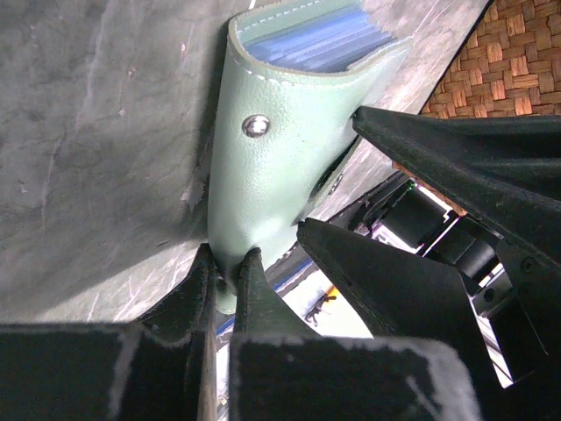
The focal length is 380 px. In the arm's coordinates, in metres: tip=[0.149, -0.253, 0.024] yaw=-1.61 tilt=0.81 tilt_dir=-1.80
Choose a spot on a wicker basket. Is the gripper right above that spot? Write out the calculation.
Wicker basket: at (538, 57)
Spot straight below the gripper: (202, 227)
Gap right in the image ≈ 0.224 m
Gap up in the image ≈ -0.007 m (measured parallel to the ground, though from here the point appears above the landing spot)
Image right, in the arm's axes = (cos(yaw), sin(yaw)) = (cos(-1.61), sin(-1.61)) = (-0.039, -0.999)
Image up, in the arm's axes = (-sin(yaw), cos(yaw)) = (0.999, -0.039)
Move = gap right × image right + gap up × image up = 0.224 × (-0.039, -0.999) + (-0.007) × (0.999, -0.039) = (-0.016, -0.224) m
Goal = tip + move = (0.149, -0.253) + (-0.016, -0.224) = (0.133, -0.477) m
Length of the move = √((-0.016)² + (-0.224)²) = 0.225 m
Lined up (within 0.02 m)? 0.225 ≥ 0.02, so no
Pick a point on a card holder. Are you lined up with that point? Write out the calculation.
Card holder: at (285, 136)
Spot straight below the gripper: (202, 227)
Gap right in the image ≈ 0.015 m
Gap up in the image ≈ 0.063 m
Image right, in the arm's axes = (cos(yaw), sin(yaw)) = (cos(-1.61), sin(-1.61)) = (-0.039, -0.999)
Image up, in the arm's axes = (-sin(yaw), cos(yaw)) = (0.999, -0.039)
Move = gap right × image right + gap up × image up = 0.015 × (-0.039, -0.999) + 0.063 × (0.999, -0.039) = (0.062, -0.017) m
Goal = tip + move = (0.149, -0.253) + (0.062, -0.017) = (0.211, -0.270) m
Length of the move = √(0.062² + (-0.017)²) = 0.064 m
Lined up (within 0.02 m)? 0.064 ≥ 0.02, so no
